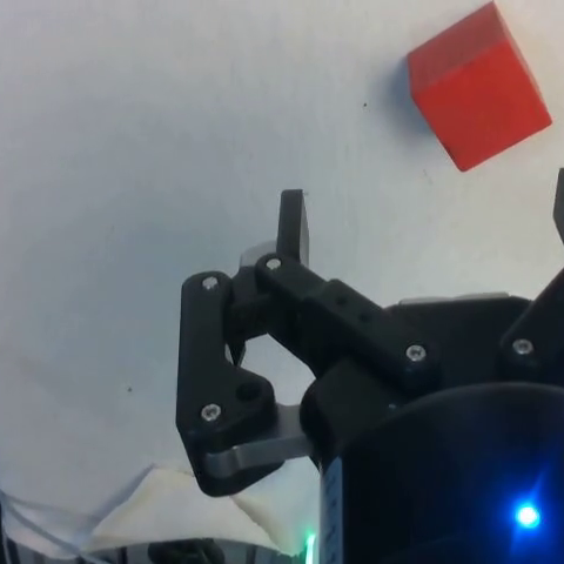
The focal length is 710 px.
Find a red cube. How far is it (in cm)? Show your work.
Pixel: (476, 94)
Edges: (443, 32), (507, 147)
Size in the image = √((507 - 443)² + (147 - 32)²) = 132 px
True size ≈ 6.6 cm
Distance from the camera = focal length × true size / size in the image = 710 × 6.6 / 132 = 35.5 cm
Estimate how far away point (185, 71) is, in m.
0.382
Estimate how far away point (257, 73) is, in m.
0.381
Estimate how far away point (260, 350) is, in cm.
50.9
